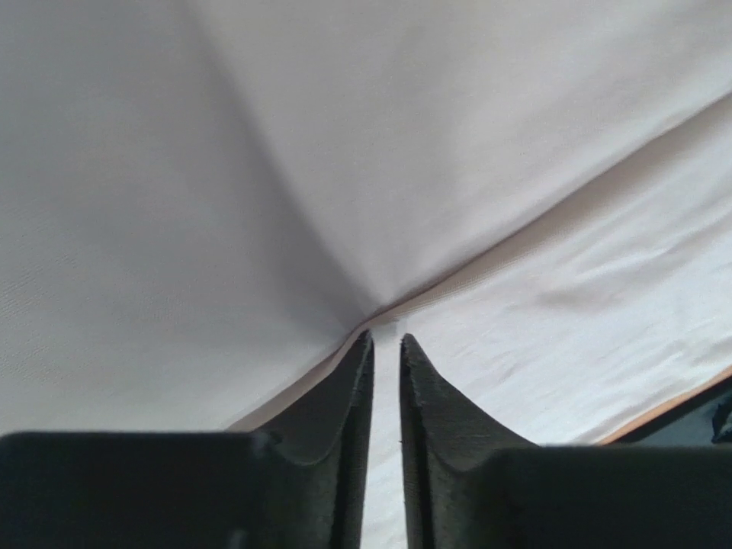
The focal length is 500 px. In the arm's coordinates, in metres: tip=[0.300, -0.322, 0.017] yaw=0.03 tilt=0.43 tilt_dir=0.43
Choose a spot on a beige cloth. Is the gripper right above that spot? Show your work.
Beige cloth: at (180, 172)
Spot straight below the gripper: (379, 330)
Error right in the image ~ -0.042 m
Error up in the image ~ 0.067 m
Image right, in the arm's axes = (cos(yaw), sin(yaw)) = (cos(0.03), sin(0.03)) = (1.000, 0.030)
Image up, in the arm's axes = (-sin(yaw), cos(yaw)) = (-0.030, 1.000)
Move = error right * image right + error up * image up = -0.042 * (1.000, 0.030) + 0.067 * (-0.030, 1.000) = (-0.044, 0.066) m
Goal = tip + move = (0.300, -0.322) + (-0.044, 0.066) = (0.256, -0.256) m
Distance to move = sqrt((-0.044)**2 + 0.066**2) = 0.079 m
Lined up (within 0.02 m)? 0.079 >= 0.02, so no
